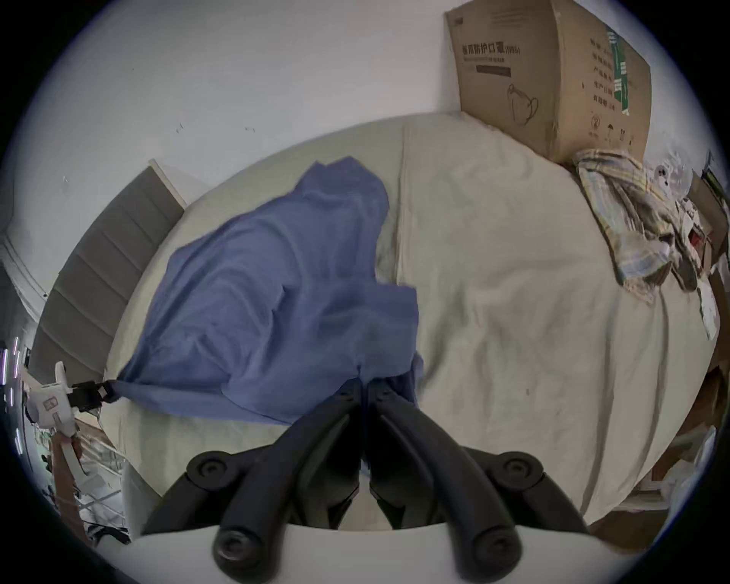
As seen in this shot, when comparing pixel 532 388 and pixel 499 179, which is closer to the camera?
pixel 532 388

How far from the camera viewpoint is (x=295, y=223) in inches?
13.25

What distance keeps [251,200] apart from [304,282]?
0.419 meters

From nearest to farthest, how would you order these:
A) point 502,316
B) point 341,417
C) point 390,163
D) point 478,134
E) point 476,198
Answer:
point 341,417, point 502,316, point 476,198, point 390,163, point 478,134

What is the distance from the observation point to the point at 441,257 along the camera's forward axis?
243 millimetres

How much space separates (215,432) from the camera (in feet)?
0.570

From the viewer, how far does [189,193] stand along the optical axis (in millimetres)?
854

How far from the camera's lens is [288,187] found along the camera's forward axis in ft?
1.563

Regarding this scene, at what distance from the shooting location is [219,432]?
17.3 cm

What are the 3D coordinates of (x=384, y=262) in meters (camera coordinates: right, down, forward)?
(0.023, -0.037, 0.259)

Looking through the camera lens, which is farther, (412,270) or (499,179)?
(499,179)

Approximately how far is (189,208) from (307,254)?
1.054 meters

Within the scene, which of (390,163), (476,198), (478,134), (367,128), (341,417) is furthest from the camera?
(367,128)

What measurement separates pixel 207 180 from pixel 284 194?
2.720 ft

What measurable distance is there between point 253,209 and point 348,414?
1.702 ft

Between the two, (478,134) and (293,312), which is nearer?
(293,312)

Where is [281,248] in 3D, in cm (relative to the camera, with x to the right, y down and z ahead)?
(-12.8, -6.7, 31.1)

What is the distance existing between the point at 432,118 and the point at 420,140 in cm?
30.4

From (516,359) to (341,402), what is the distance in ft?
0.560

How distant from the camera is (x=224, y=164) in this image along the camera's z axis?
0.792 m

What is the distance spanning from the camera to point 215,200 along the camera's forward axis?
66.6 cm

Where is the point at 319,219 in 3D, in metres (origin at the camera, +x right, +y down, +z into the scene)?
(-0.074, -0.118, 0.331)

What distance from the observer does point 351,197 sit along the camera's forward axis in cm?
33.6
